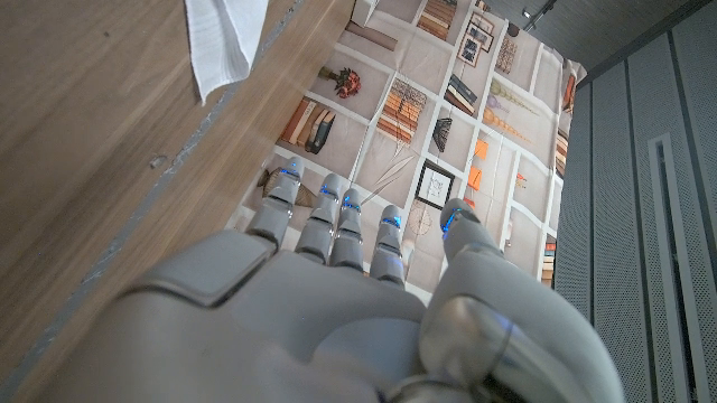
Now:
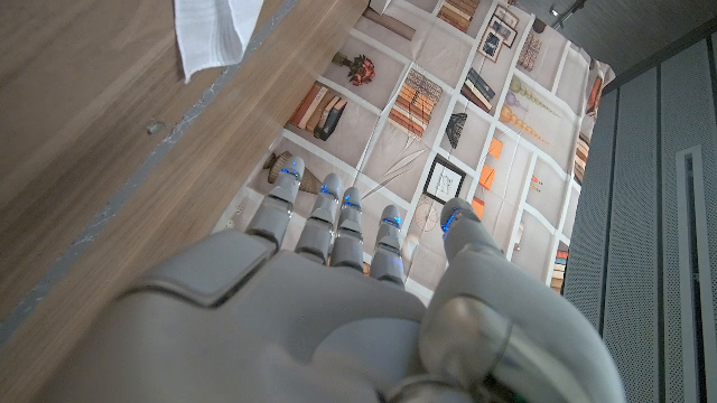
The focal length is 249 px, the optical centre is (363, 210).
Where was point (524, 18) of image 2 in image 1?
[499, 23]
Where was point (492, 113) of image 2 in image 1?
[475, 116]
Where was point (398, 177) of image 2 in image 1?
[390, 184]
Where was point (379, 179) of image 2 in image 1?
[372, 188]
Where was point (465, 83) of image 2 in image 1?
[448, 89]
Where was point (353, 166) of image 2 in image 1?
[345, 177]
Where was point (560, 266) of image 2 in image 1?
[549, 258]
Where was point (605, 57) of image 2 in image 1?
[576, 55]
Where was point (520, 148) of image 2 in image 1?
[504, 148]
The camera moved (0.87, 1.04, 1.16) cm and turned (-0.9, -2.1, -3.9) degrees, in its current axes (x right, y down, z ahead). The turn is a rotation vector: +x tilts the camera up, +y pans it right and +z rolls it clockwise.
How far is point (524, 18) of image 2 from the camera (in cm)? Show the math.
Same point in image 1: (499, 23)
Lens distortion: small, but non-square pixels can throw off triangulation
Depth ≈ 86.0 cm
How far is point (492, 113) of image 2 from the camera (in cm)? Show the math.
Same point in image 1: (475, 116)
Lens distortion: small, but non-square pixels can throw off triangulation
Depth ≈ 73.7 cm
